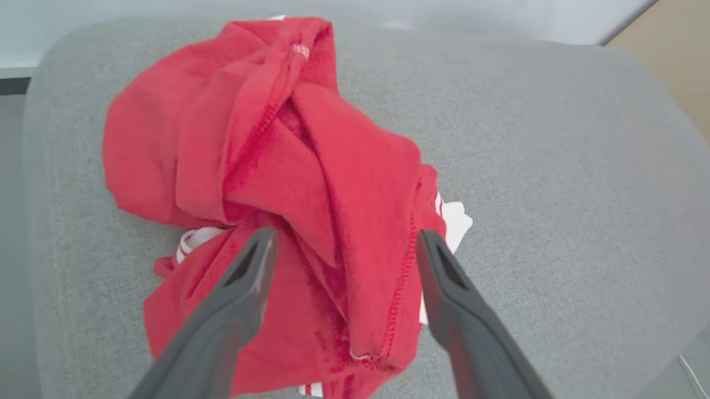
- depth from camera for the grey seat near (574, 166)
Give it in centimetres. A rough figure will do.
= 37
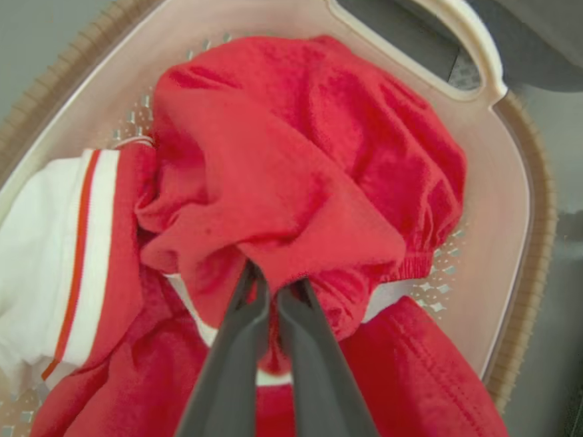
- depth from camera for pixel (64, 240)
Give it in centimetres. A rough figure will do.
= 13
